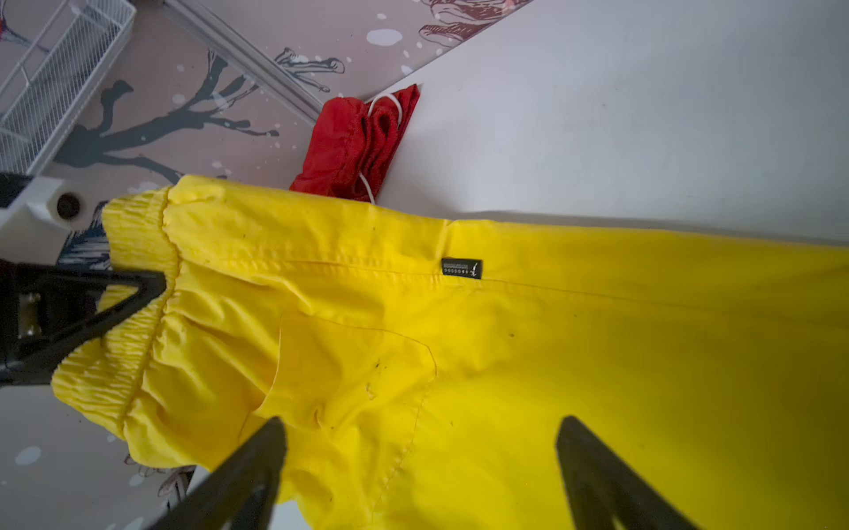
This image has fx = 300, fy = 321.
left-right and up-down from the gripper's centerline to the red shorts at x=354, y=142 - 0.09 m left / 0.04 m up.
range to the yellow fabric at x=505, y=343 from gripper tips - 0.12 m.
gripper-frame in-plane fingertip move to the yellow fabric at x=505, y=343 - 0.06 m right / 0.05 m down.
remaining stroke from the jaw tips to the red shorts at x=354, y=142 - 0.39 m.
